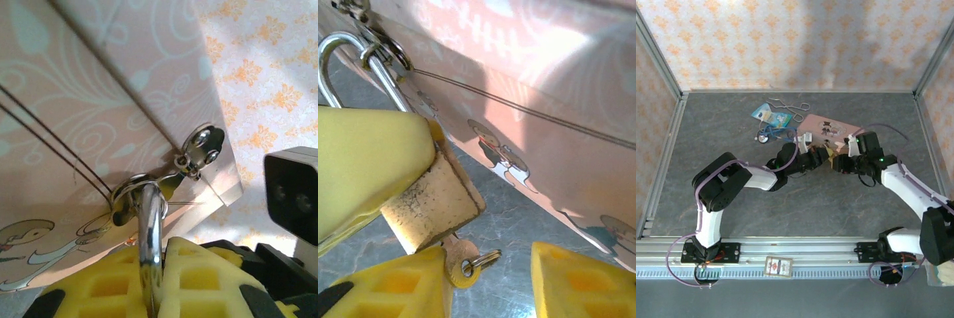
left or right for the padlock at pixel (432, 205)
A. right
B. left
B
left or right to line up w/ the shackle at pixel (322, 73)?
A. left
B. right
A
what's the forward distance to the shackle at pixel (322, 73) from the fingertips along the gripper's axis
0.021 metres
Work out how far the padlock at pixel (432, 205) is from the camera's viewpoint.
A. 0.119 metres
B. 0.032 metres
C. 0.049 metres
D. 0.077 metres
D
